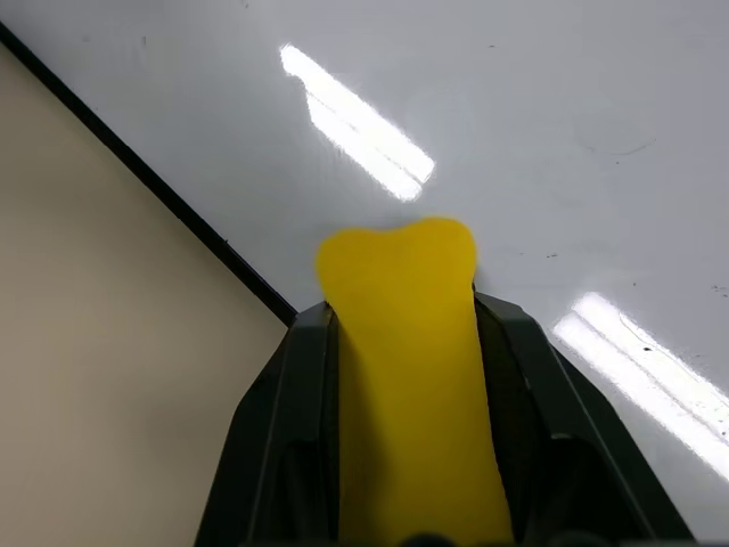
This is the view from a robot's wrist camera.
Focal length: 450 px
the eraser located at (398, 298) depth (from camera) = 9.0 cm
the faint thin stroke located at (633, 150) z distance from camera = 11.5 cm
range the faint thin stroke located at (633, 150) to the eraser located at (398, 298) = 7.8 cm
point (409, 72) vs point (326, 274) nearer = Point (326, 274)
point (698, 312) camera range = 10.7 cm
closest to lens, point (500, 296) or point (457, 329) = Point (457, 329)
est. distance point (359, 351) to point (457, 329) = 1.9 cm
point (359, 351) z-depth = 8.7 cm
